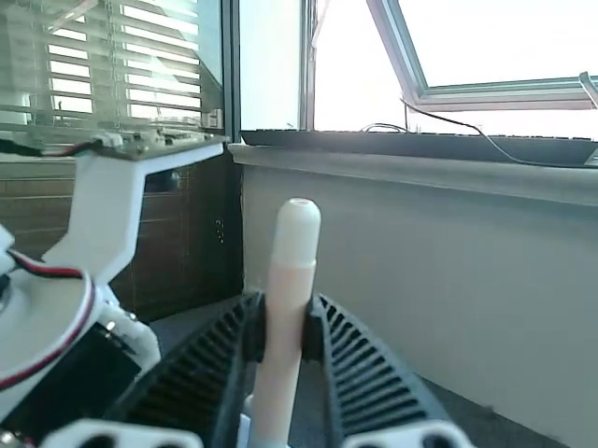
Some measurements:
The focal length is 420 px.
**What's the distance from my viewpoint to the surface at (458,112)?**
The surface at (458,112) has a depth from the camera of 0.931 m.

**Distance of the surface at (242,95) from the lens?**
The depth of the surface at (242,95) is 0.727 m.

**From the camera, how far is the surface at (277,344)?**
The z-distance from the camera to the surface at (277,344) is 0.124 m.

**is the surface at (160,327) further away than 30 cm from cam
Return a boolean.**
True

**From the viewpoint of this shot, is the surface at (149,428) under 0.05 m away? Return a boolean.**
False

